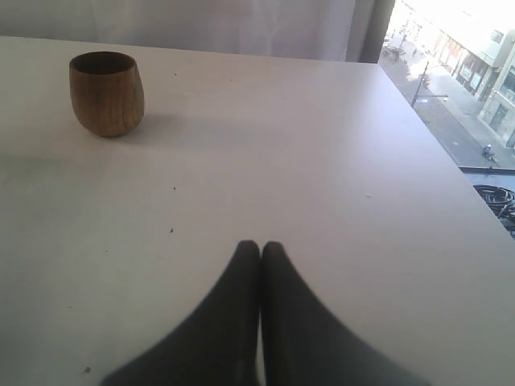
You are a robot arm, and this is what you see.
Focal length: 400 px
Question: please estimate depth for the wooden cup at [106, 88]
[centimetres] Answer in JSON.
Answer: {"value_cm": 41.0}

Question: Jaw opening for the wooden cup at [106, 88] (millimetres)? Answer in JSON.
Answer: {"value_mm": 74}

